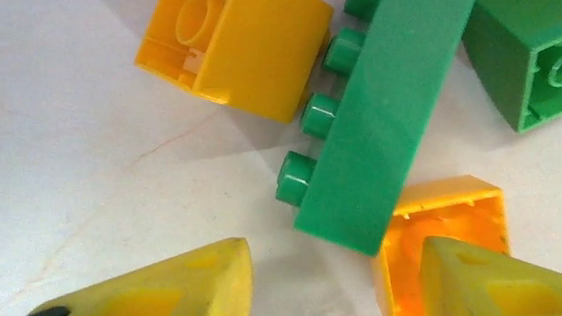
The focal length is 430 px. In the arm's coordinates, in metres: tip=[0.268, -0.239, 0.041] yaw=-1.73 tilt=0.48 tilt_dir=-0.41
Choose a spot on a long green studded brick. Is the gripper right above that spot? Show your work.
Long green studded brick: at (414, 3)
Spot straight below the gripper: (335, 259)
Gap right in the picture ≈ 0.017 m
Gap up in the picture ≈ 0.054 m
Picture right, in the arm's axes = (cos(yaw), sin(yaw)) = (cos(-1.73), sin(-1.73)) = (-0.159, -0.987)
Picture up, in the arm's axes = (-sin(yaw), cos(yaw)) = (0.987, -0.159)
Move = gap right × picture right + gap up × picture up = 0.017 × (-0.159, -0.987) + 0.054 × (0.987, -0.159) = (0.051, -0.025) m
Goal = tip + move = (0.268, -0.239) + (0.051, -0.025) = (0.319, -0.264) m
Distance to move = √(0.051² + (-0.025)²) = 0.057 m
Lined up (within 0.02 m)? 0.057 ≥ 0.02, so no
